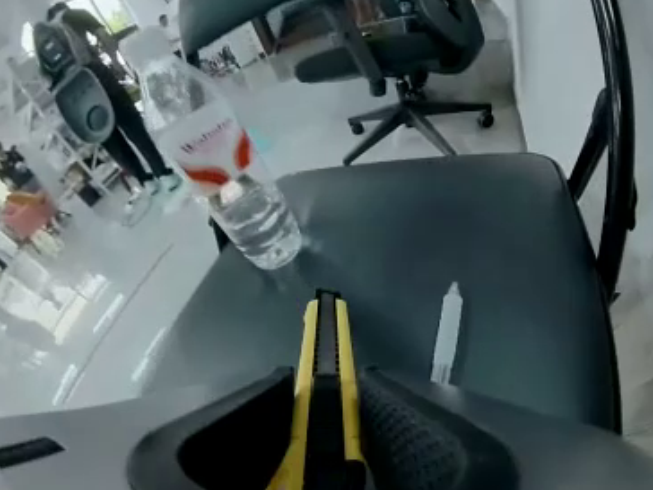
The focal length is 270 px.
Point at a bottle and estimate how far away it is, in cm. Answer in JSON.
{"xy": [203, 135], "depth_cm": 16.9}
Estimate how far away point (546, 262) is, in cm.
18.0
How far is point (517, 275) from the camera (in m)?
0.183
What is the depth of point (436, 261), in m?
0.218
